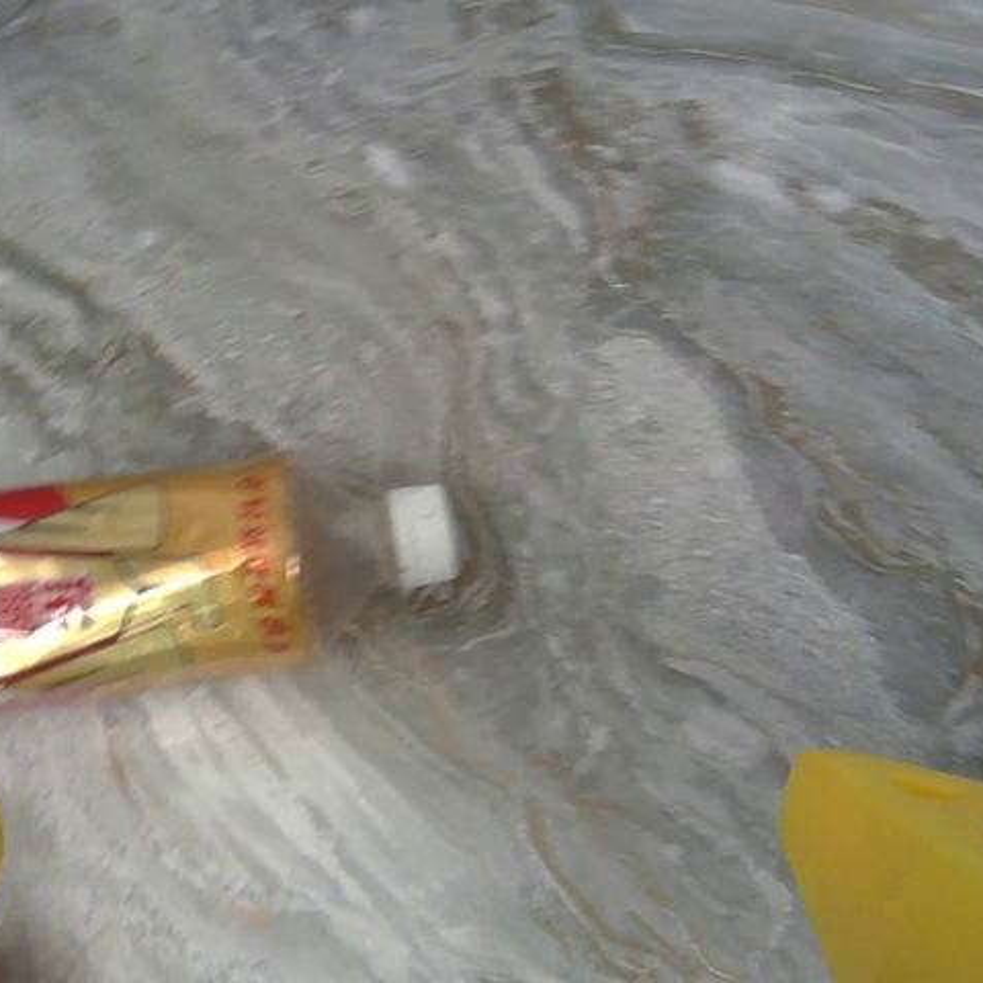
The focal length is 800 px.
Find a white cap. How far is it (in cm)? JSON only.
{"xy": [426, 541], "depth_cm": 23.1}
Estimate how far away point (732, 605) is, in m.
0.255
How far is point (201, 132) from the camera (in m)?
0.389
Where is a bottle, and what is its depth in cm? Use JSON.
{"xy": [211, 572], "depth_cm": 21.5}
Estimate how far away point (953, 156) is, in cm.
32.5
